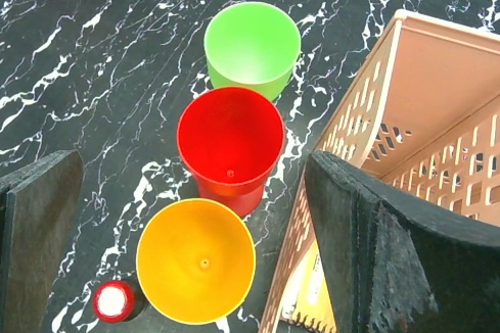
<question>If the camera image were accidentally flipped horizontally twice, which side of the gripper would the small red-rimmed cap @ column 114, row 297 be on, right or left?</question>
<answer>Left.</answer>
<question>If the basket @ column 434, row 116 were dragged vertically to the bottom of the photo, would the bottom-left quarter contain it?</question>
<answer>No.</answer>
